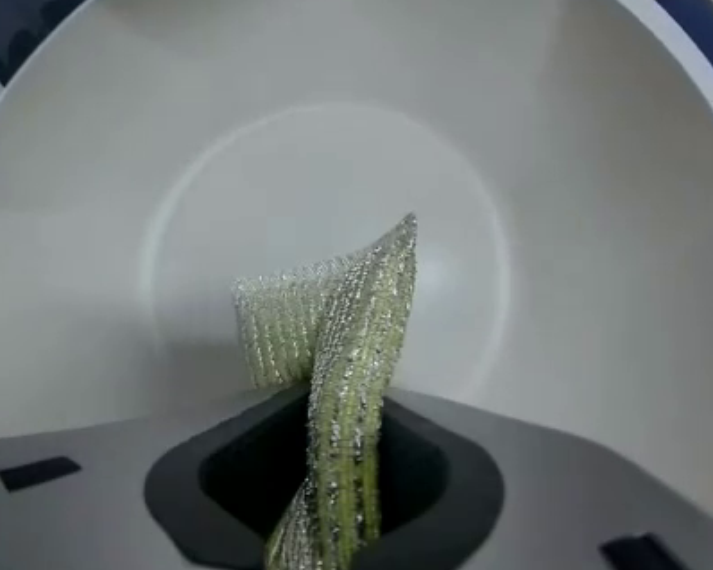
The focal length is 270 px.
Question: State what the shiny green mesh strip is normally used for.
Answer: It is normally used for scrubbing dishes and pans clean.

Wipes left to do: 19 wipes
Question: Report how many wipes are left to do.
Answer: 19 wipes

Question: Camera-to-spot at [274, 199] range? [inches]
Answer: In camera coordinates, the spot at [274, 199] has a depth of 5.1 inches.

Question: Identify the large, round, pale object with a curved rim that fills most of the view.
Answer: It is a white bowl or basin seen from above.

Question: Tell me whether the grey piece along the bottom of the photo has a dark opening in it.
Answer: Yes, the grey piece has a dark opening in it.

